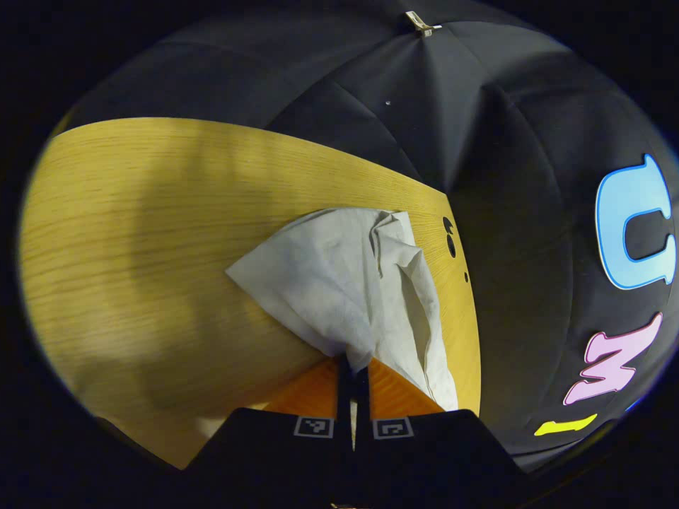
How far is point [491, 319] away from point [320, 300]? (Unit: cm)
I'd say 60.5 cm.
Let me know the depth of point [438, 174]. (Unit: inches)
It's about 20.4 in away.
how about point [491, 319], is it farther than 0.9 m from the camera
No
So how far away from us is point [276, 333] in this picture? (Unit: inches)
Close to 4.0 in.
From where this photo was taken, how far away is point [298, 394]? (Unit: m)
Point [298, 394] sits about 0.077 m away.
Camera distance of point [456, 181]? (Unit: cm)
Estimated at 51.3 cm.
